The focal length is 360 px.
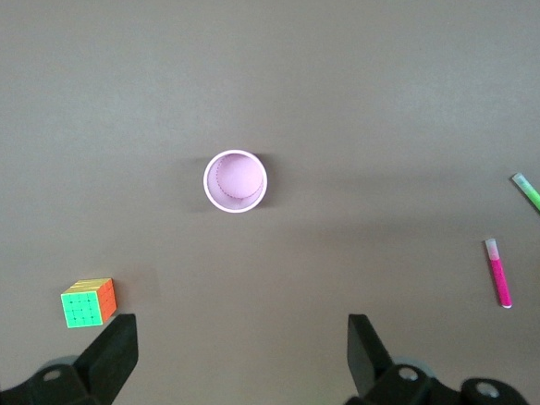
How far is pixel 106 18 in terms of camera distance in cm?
55.9

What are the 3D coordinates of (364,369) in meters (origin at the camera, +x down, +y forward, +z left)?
(0.058, 0.125, -0.033)

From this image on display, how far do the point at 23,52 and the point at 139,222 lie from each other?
1.075 feet

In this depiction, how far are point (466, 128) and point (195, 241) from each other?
49.5 centimetres

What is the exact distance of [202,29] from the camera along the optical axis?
56.4cm

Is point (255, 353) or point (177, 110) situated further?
point (255, 353)

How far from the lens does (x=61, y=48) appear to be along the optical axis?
1.852 feet

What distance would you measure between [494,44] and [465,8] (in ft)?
0.24

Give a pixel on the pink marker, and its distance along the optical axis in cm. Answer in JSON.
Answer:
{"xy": [498, 272], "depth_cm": 63.1}

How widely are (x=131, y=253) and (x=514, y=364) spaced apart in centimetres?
73.1

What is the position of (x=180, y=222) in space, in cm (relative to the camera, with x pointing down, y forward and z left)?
(3.4, 61.5, 15.4)

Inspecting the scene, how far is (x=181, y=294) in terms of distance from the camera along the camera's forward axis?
0.64 m

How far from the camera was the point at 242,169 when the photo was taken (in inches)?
23.35

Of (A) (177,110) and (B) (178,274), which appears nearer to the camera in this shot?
(A) (177,110)

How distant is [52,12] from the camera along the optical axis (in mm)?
556

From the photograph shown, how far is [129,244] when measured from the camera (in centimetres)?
62.0

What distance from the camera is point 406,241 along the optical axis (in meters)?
0.63

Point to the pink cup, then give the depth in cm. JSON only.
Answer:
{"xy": [236, 182], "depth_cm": 59.7}

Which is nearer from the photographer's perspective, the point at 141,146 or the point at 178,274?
the point at 141,146
